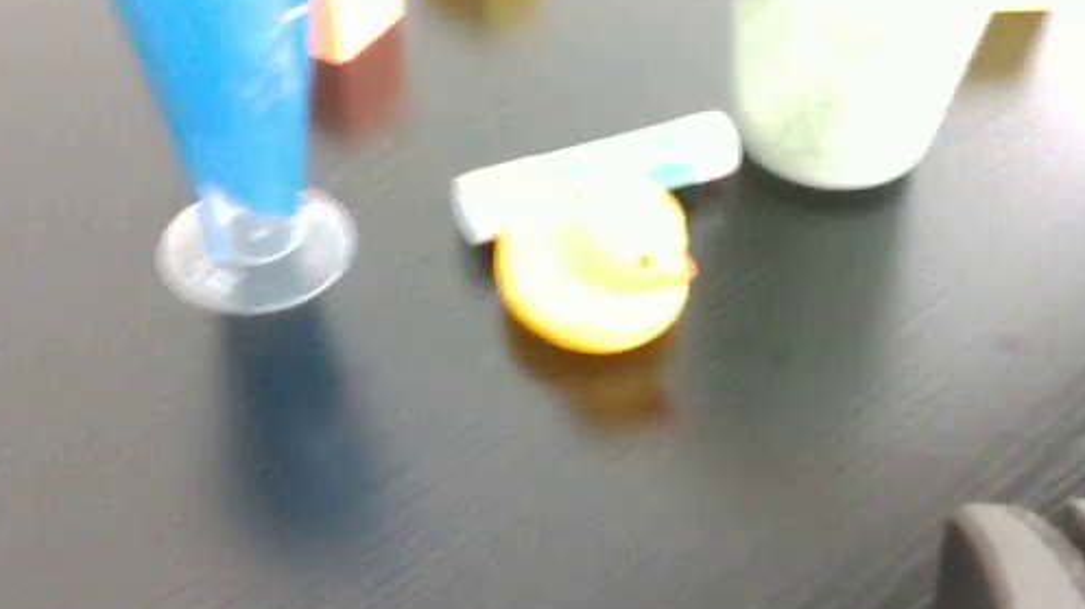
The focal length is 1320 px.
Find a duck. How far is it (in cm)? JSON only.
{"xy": [594, 267], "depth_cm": 32.1}
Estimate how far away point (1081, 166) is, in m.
0.406
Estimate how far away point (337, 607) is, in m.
0.281
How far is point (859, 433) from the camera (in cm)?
32.3
